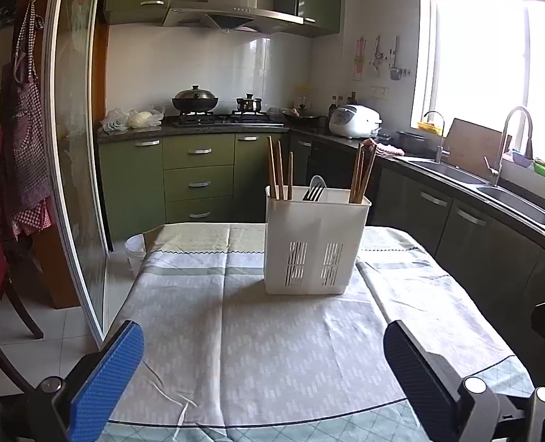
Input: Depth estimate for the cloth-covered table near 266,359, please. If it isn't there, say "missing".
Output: It's roughly 0.325 m from the lens.
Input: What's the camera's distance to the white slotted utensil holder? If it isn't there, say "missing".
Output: Its depth is about 0.406 m.
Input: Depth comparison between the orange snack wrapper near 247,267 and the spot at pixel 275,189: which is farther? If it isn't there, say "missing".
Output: missing
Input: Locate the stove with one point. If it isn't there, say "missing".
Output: 227,118
